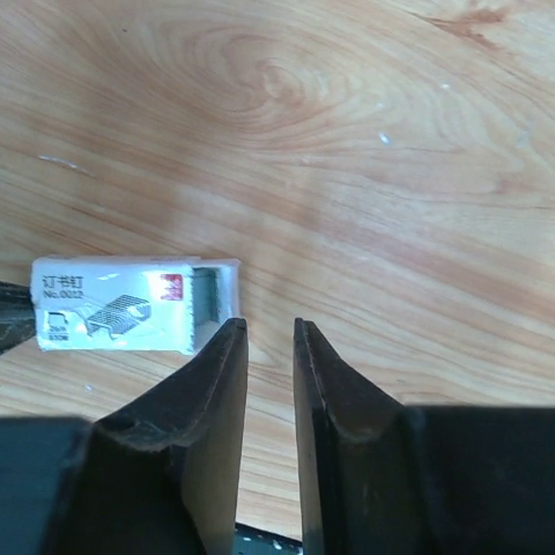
Question: How much left-right adjustment before the fingers are lined up with the small white staple box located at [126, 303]?
Answer: Left 4.0 cm

Question: Tell me how much farther the gripper must advance to line up with the small white staple box.
Answer: 1.3 cm

